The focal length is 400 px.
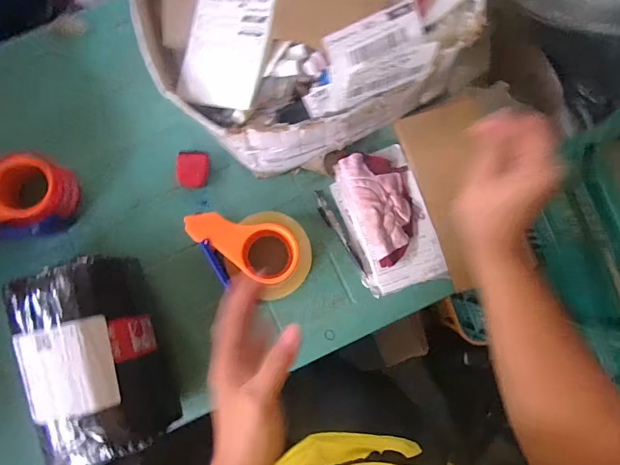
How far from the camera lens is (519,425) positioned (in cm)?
34.0

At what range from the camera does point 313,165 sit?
58.6 cm

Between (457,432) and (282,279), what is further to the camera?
(457,432)

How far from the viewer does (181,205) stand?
573 mm

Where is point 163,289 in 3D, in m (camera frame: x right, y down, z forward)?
(-0.206, 0.080, 0.557)

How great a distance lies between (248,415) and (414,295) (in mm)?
346

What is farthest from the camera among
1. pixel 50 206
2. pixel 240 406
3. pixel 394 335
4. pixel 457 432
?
pixel 457 432

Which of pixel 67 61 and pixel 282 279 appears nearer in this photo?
pixel 282 279

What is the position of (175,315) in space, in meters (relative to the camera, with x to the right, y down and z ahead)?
(-0.192, 0.120, 0.567)

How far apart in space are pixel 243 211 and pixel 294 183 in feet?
0.284

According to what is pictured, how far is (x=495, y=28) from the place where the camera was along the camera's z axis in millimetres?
720

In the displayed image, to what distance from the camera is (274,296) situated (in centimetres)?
51.3

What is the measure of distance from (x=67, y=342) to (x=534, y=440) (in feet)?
1.568

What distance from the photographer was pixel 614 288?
1.480ft

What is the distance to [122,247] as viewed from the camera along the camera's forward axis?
0.551 m

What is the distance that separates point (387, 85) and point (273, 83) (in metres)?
0.128

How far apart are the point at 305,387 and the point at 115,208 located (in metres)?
0.674

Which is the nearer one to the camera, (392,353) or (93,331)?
(93,331)

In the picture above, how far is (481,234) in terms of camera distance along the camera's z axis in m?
0.334

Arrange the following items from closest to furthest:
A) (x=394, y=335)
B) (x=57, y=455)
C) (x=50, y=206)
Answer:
(x=57, y=455) < (x=50, y=206) < (x=394, y=335)

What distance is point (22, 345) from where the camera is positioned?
18.04 inches

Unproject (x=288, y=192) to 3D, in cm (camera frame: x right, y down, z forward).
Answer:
(-3.1, -5.9, 58.6)

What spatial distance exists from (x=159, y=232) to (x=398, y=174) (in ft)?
1.153
